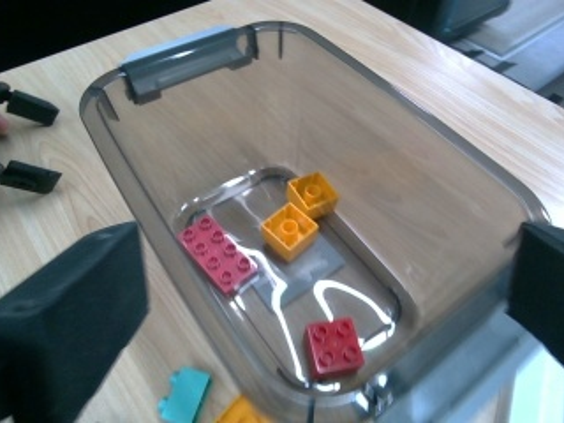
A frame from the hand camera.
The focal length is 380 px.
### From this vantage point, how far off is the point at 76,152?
37.7 centimeters

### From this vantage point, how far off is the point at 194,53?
26.3 centimeters

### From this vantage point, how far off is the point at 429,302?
27.8 centimeters

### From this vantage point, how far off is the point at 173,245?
16.5 centimeters

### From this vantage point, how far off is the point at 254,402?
12.9 centimeters

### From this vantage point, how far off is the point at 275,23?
27.6 centimeters

